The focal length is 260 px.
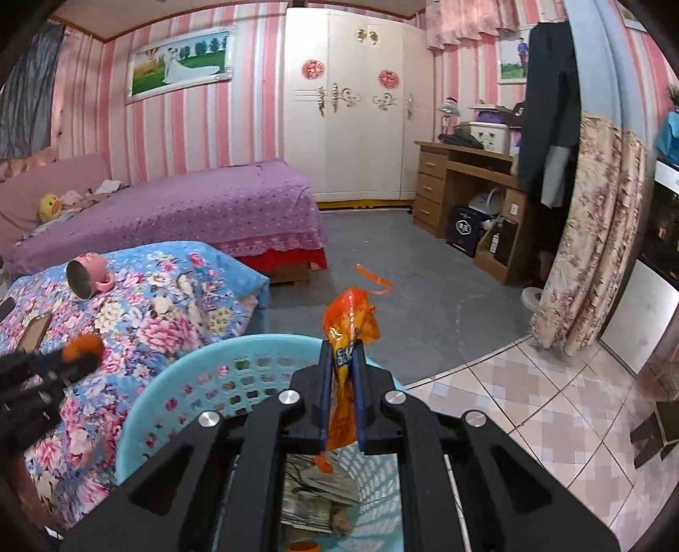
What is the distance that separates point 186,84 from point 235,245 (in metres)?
2.500

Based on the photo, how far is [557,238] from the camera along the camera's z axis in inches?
43.86

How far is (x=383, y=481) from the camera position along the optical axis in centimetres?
20.0

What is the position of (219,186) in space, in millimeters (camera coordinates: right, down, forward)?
(-606, -467, 1161)

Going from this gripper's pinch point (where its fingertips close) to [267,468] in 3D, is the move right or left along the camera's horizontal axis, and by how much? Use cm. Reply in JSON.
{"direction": "left", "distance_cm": 1.7}

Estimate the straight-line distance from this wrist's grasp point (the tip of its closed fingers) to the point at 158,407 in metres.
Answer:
0.192

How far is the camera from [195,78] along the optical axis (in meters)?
1.881

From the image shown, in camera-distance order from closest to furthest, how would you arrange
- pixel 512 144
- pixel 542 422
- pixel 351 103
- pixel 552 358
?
pixel 542 422
pixel 552 358
pixel 512 144
pixel 351 103

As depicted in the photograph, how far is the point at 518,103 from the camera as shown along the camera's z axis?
1.197 metres

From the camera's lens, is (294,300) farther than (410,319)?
Yes

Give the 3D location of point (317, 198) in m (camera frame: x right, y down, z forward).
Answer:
(-0.213, -0.767, 2.413)

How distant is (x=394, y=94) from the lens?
2.083m

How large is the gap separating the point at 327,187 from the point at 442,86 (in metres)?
1.700

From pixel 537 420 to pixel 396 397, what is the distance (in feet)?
2.992

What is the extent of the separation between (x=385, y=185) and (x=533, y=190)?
173.7cm

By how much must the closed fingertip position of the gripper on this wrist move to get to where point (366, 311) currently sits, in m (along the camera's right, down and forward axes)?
(0.011, -0.021, -0.006)

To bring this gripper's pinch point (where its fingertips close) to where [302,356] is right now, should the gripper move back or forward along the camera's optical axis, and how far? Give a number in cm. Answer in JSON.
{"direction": "forward", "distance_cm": 12.7}

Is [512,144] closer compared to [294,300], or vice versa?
[294,300]

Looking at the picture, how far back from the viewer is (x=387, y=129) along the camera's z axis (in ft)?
7.398

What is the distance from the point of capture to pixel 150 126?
1.974 metres

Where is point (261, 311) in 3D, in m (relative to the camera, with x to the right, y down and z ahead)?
(-0.201, 0.082, 0.649)

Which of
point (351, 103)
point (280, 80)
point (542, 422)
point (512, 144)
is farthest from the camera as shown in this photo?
point (280, 80)

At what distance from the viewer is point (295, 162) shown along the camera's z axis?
2.188 metres

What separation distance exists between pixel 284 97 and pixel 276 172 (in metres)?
1.041

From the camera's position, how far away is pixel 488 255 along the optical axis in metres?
1.443

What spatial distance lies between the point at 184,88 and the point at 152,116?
0.474 m
